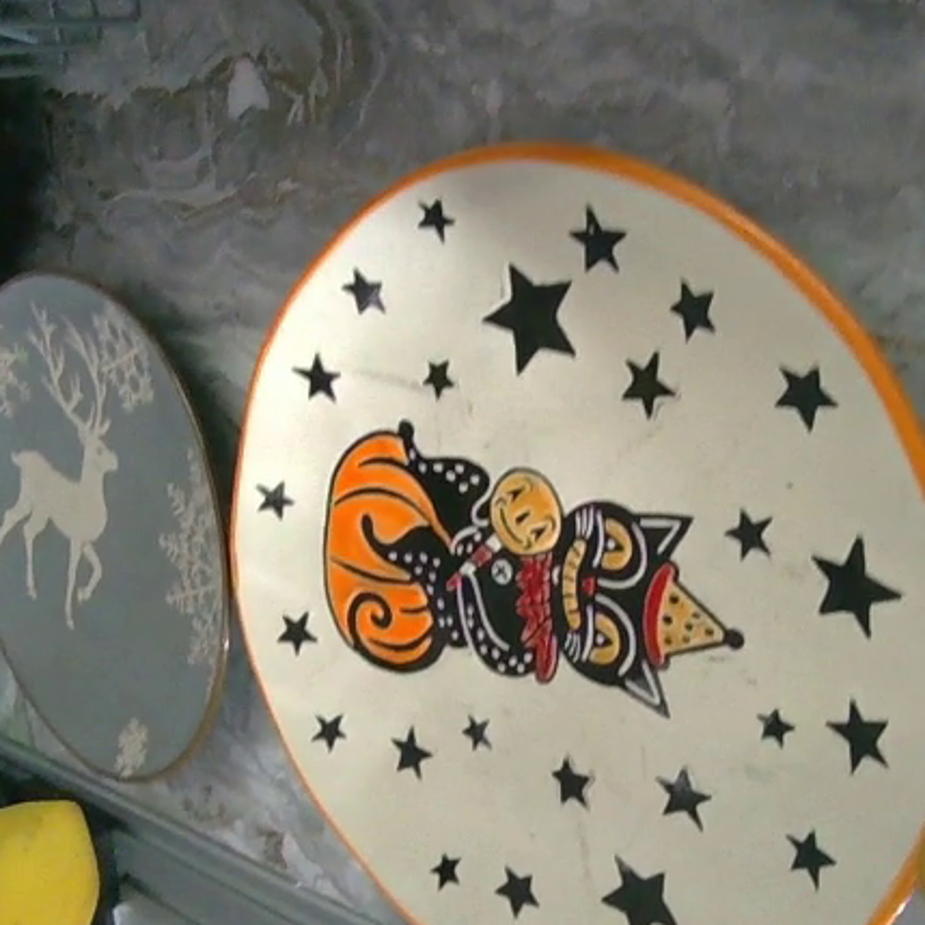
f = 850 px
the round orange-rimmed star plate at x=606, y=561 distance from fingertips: 12 centimeters
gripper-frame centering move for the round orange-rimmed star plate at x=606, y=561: right by 3 centimeters and down by 3 centimeters
